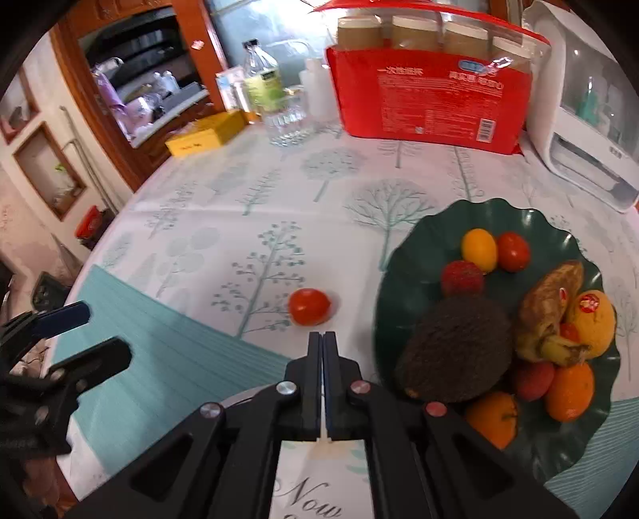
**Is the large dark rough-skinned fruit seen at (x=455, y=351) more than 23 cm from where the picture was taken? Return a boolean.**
false

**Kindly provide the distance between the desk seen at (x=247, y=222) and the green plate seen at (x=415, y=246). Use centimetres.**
~18.0 cm

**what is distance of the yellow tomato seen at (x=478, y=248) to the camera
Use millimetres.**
~155 mm

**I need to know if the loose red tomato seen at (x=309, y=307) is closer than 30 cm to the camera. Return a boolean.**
true

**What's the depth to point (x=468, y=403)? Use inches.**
~4.3 in

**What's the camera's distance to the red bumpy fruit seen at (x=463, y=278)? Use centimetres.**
~14.8 cm

